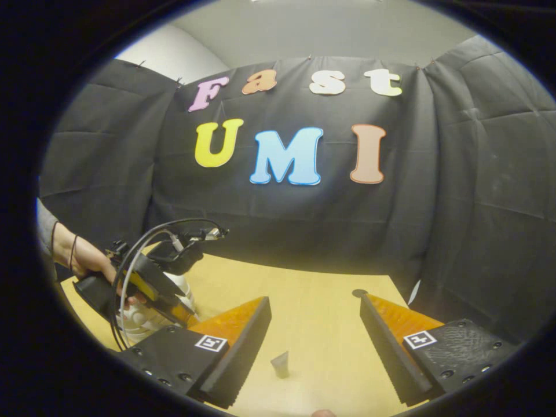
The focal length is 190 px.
> Say the depth of pixel column 339, row 190.
760 millimetres
> Could you estimate how far pixel column 285, row 324 is from the camera?
392 millimetres
> Quick one: how much further out is pixel column 251, row 103 than pixel column 377, row 146?
182 millimetres
> Give the depth of pixel column 439, row 262 relative to the camera.
508 millimetres
> What is the distance between the camera and pixel column 332, row 204?
773 millimetres
